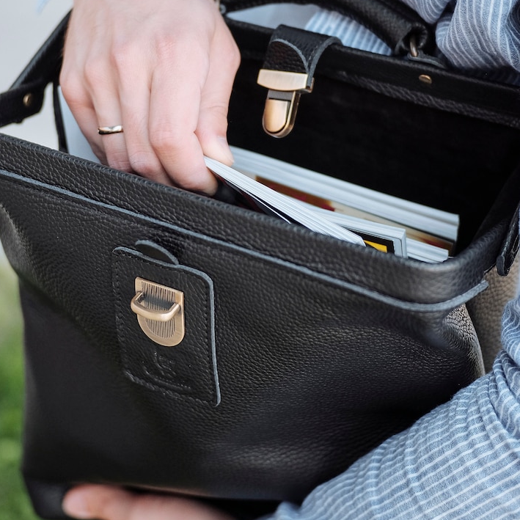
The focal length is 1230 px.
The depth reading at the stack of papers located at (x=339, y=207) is 0.793 meters.
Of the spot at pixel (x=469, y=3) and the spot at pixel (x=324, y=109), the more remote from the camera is the spot at pixel (x=324, y=109).
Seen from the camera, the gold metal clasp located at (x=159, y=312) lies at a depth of 0.684 meters.
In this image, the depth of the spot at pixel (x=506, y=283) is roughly 0.753 meters.
